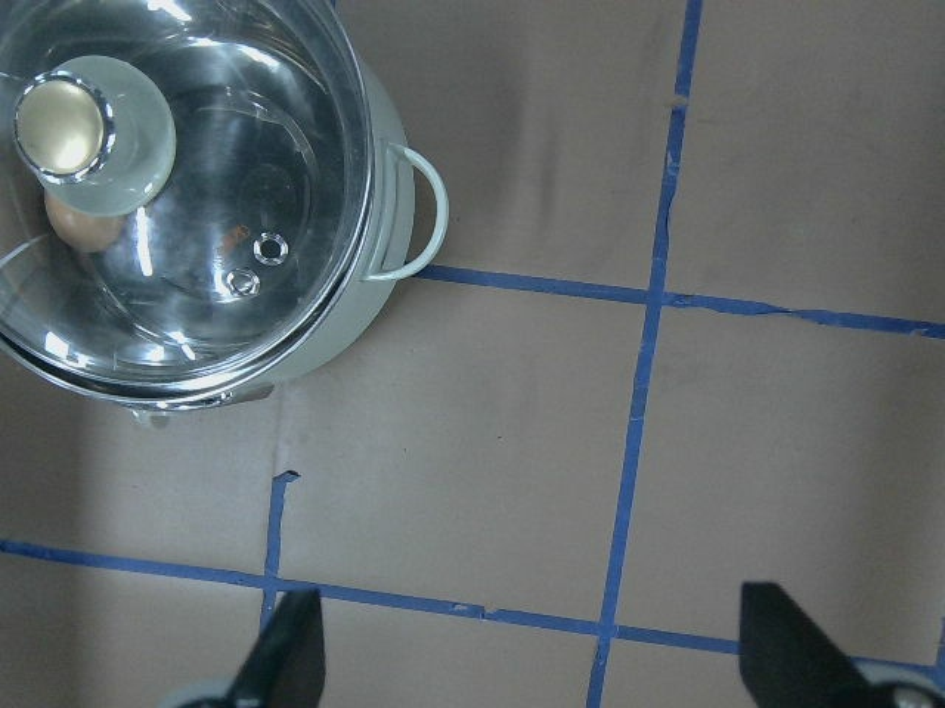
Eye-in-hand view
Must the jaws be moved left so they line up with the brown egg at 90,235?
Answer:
Yes
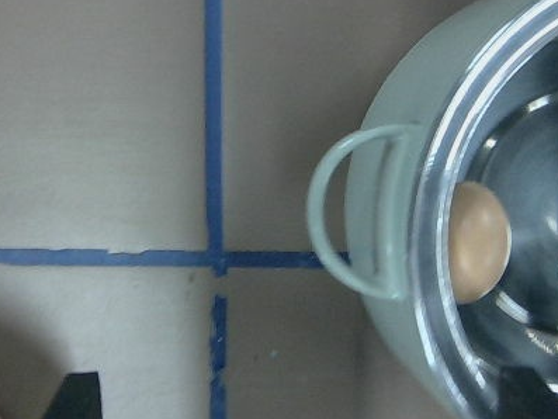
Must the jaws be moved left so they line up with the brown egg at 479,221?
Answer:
No
